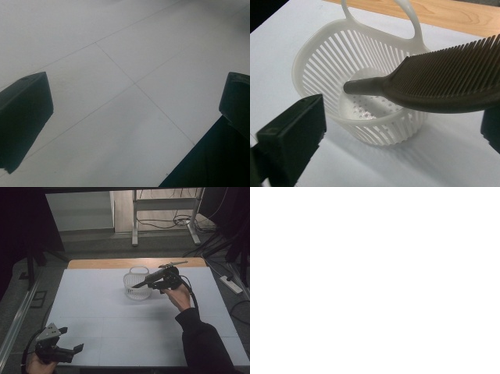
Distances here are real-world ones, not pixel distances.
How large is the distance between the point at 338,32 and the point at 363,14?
0.563 feet

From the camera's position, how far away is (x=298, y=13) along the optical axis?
41.5cm

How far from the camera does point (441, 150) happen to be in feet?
0.591

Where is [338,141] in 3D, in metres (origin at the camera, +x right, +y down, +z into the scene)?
(-0.046, 0.062, 0.222)

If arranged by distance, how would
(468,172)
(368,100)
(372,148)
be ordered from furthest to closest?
(368,100)
(372,148)
(468,172)

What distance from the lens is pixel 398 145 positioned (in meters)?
0.196

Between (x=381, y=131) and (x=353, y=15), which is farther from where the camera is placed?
(x=353, y=15)

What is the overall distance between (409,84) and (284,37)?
0.362 m

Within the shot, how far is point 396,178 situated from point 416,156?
3.2 centimetres

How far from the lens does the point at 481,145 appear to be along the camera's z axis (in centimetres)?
17.1

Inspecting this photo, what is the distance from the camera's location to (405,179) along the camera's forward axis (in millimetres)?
177

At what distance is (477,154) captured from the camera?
6.60 inches

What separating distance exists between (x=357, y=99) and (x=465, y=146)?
0.482ft

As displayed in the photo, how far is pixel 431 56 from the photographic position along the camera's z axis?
124mm

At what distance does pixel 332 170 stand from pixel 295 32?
308mm

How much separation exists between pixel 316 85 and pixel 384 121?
0.367ft

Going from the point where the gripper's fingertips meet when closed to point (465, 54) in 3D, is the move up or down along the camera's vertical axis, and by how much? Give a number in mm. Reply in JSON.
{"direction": "up", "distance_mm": 30}

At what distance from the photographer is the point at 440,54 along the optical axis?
0.382ft

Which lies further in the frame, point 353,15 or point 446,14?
point 353,15

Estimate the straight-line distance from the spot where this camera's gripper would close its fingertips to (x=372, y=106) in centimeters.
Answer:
12.1

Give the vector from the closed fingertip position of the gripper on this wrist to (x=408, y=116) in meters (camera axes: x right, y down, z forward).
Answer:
(0.009, 0.012, 0.021)

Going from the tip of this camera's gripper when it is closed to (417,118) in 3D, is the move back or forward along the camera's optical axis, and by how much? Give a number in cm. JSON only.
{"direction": "forward", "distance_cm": 4.7}

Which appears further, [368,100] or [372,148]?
[368,100]

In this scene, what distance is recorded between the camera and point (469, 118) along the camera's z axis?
0.613 ft

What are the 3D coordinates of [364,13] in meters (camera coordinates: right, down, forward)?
(-0.021, -0.164, 0.346)

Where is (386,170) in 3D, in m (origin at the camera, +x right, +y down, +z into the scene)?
(0.013, 0.085, 0.187)

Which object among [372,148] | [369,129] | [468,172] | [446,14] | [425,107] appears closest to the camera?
[425,107]
